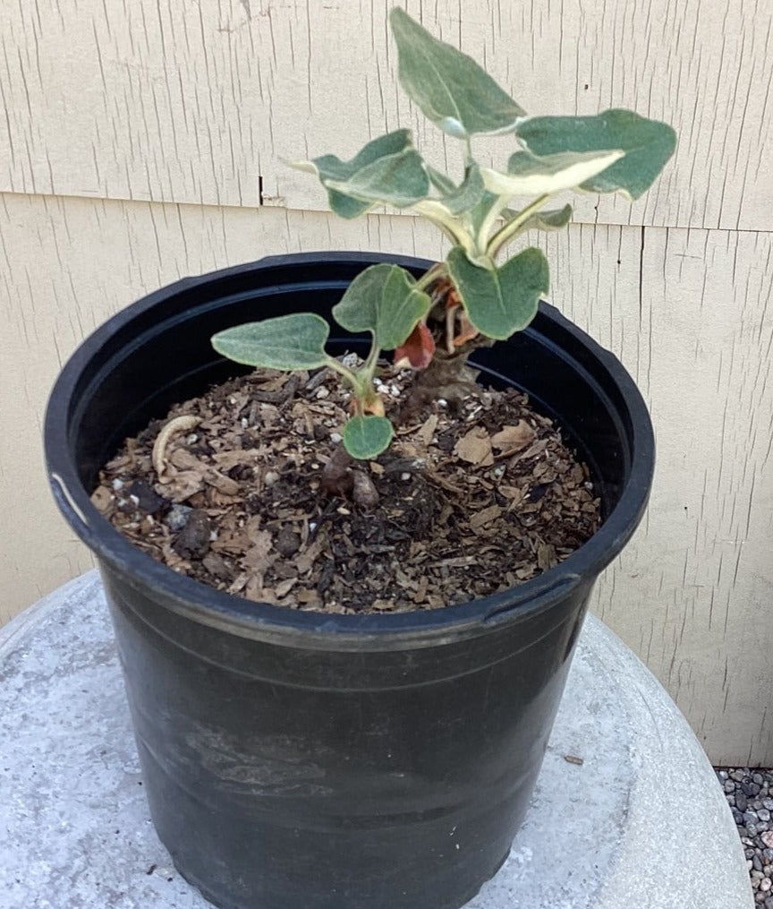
Between pixel (705, 226) and the fuzzy leaf at (601, 136), which is nearer the lens?
Answer:
fuzzy leaf at (601, 136)
Is the green stem at (514, 226) or is pixel (657, 235) the farther one from the camera?
Answer:
pixel (657, 235)
Report the depth value at the pot rim at (340, 623). In centimeters, please. Roughly is fine. Just the number.
Answer:
40
From the viewpoint of this shot, is the white curled root at (167, 435) under 100 cm away?
Answer:
yes
